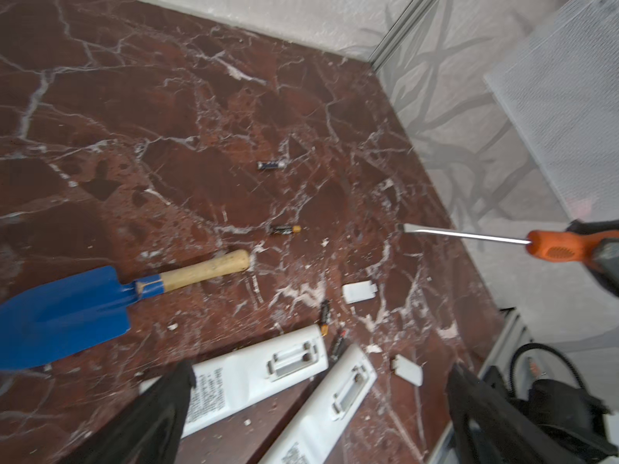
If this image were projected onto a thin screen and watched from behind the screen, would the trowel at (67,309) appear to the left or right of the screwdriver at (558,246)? right
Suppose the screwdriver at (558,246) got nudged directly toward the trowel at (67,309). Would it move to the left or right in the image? left
